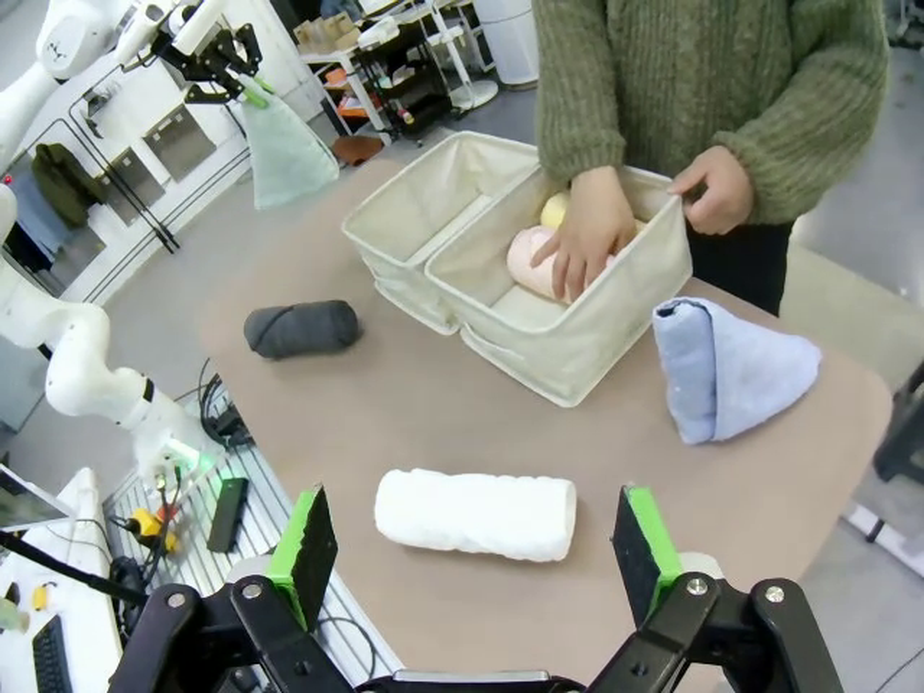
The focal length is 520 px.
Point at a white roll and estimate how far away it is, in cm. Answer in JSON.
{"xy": [517, 519], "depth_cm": 47.4}
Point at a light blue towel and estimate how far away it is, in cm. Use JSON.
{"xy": [737, 371], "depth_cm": 44.6}
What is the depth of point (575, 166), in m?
0.587
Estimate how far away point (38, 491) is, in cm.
74.8
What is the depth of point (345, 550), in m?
0.608
